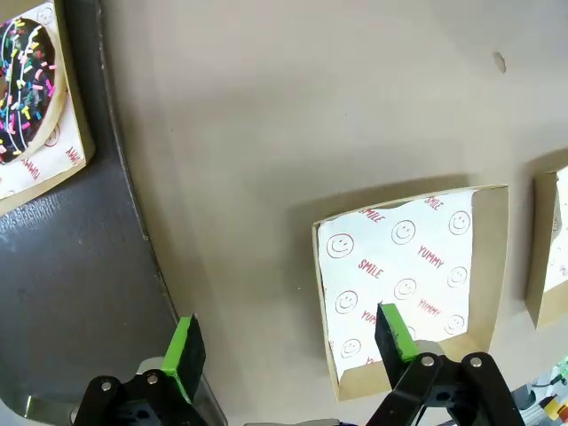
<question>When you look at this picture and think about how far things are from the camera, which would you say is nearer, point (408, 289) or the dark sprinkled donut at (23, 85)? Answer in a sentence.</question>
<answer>Of point (408, 289) and the dark sprinkled donut at (23, 85), the shallower in depth is the dark sprinkled donut at (23, 85).</answer>
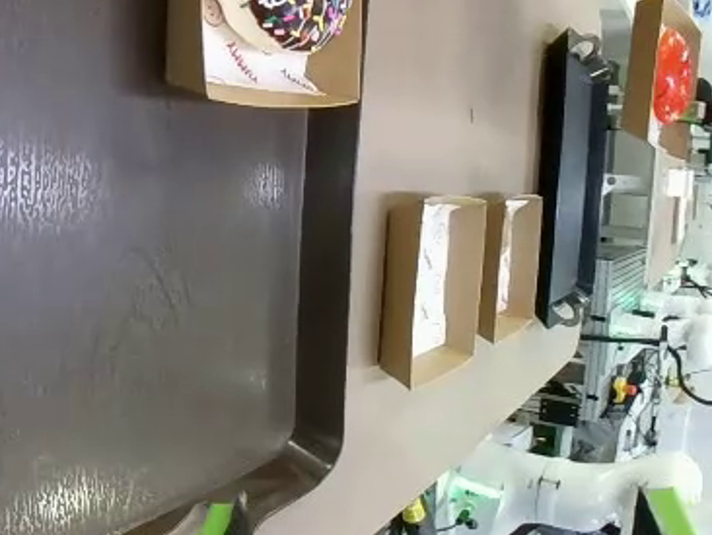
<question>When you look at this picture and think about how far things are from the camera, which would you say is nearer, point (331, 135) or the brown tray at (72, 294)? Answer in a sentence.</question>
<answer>Of point (331, 135) and the brown tray at (72, 294), the shallower in depth is the brown tray at (72, 294).</answer>
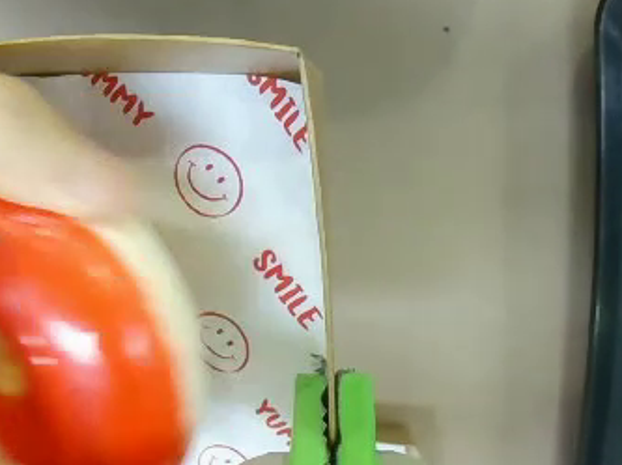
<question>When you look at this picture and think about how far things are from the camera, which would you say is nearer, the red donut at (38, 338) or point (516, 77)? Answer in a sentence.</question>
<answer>Of the red donut at (38, 338) and point (516, 77), the shallower in depth is the red donut at (38, 338).</answer>
